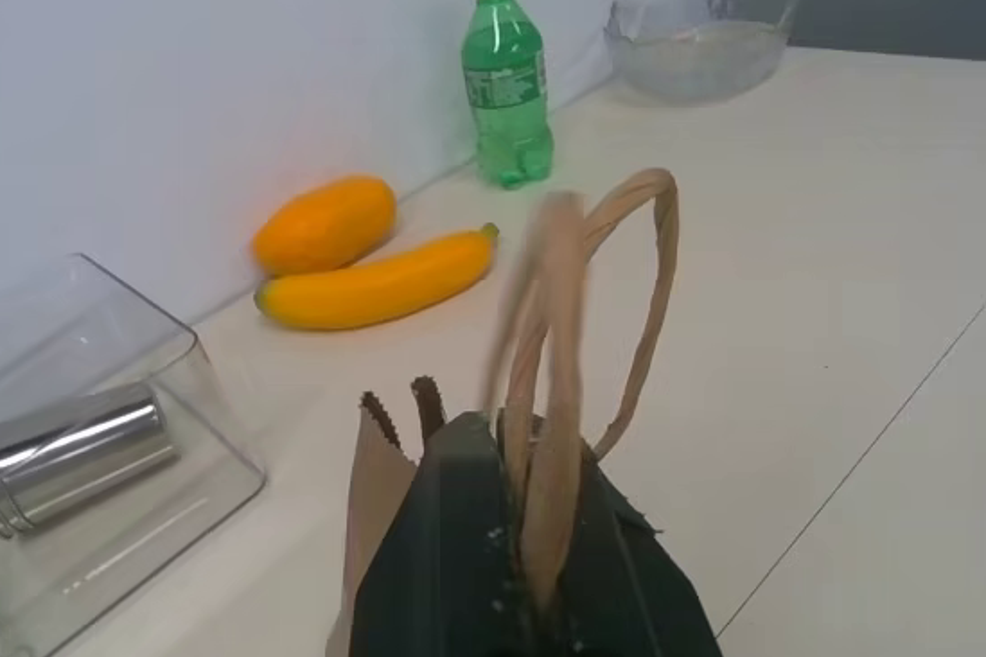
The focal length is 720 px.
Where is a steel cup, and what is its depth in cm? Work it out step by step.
Location: (60, 460)
Endpoints: (50, 407), (81, 502)
Size in the image = √((81 - 50)² + (502 - 407)²) = 100 px
Physical size ≈ 5.1 cm
Distance = focal length × physical size / size in the image = 720 × 5.1 / 100 = 36.7 cm
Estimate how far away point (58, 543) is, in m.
0.342
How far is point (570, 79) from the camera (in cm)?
67.2
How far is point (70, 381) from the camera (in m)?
0.452
